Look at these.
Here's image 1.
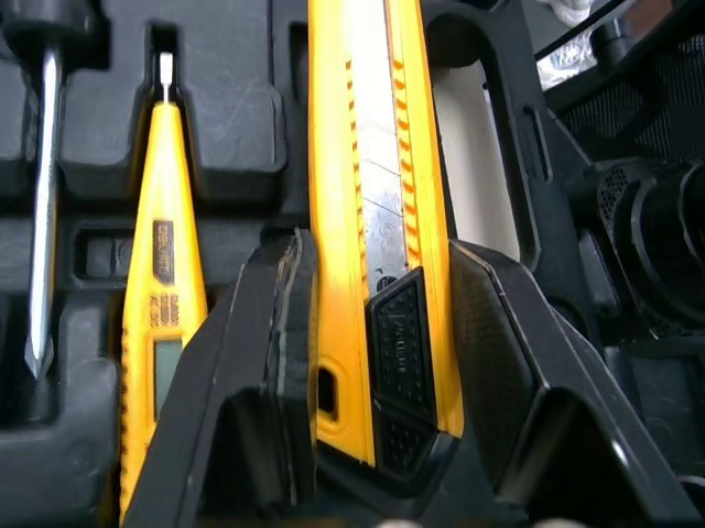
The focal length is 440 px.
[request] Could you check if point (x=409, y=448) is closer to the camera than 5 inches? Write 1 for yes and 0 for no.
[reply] 1
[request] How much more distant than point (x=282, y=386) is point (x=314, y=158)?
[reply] 1.5 inches
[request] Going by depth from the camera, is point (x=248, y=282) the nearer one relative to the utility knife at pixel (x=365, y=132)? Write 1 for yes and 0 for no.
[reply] 1
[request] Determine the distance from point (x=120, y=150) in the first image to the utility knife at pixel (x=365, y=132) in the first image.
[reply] 2.1 inches
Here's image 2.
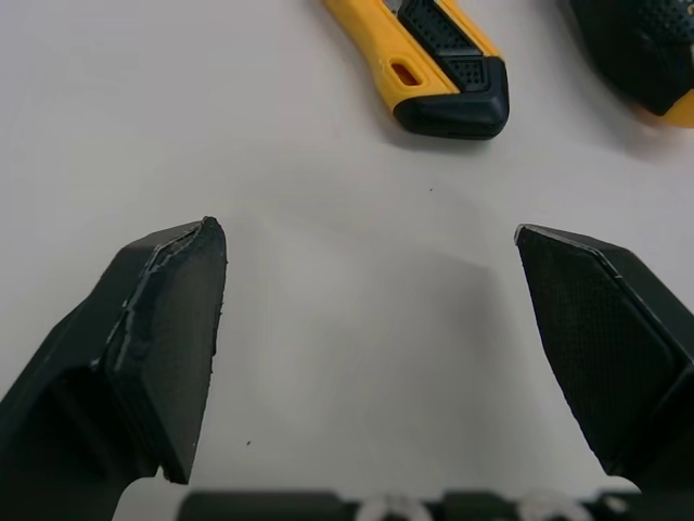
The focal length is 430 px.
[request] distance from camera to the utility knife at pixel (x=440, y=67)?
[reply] 4.8 inches
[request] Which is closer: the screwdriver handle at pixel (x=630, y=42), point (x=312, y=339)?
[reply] point (x=312, y=339)
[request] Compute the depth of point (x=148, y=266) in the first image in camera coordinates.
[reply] 3.6 inches
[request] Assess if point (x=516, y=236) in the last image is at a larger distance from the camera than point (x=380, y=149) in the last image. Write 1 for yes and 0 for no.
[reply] 0
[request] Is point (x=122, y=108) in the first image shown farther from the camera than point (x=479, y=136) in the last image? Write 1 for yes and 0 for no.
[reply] 0
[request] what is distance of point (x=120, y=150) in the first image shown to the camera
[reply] 3.6 inches
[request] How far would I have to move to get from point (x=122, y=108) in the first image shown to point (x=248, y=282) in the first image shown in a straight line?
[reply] 2.2 inches
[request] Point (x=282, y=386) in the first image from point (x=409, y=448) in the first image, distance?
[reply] 1.5 inches
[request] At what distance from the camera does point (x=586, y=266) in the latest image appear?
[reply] 2.8 inches
